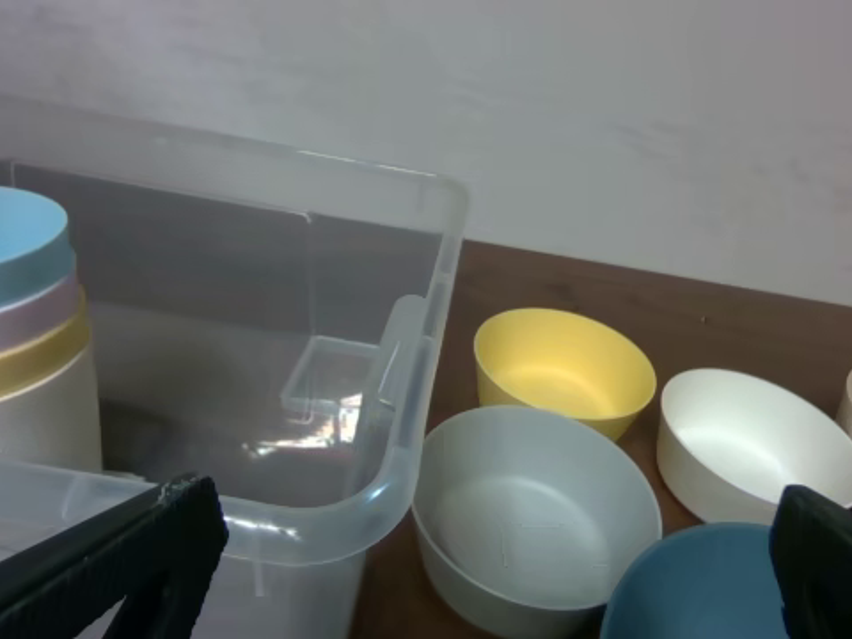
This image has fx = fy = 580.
> For alignment with the bowl at (535, 508), would you move the gripper left or right?
right
> How far is it from the fingertips to the container at (751, 442)? [inches] Just the number.
13.5
> Is the gripper going to be short of the bowl at (535, 508) even after moving 20 in in the direction it points? (Y/N)
N
